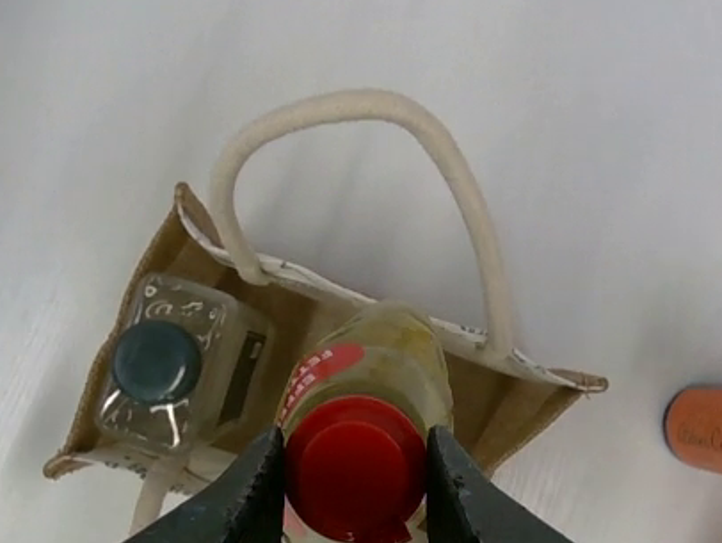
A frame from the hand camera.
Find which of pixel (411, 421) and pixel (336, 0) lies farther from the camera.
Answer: pixel (336, 0)
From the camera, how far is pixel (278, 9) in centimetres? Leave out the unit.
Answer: 49.4
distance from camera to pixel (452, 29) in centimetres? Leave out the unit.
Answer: 49.2
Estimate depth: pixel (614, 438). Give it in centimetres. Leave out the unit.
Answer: 44.9
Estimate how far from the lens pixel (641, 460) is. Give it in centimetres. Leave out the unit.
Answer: 44.6
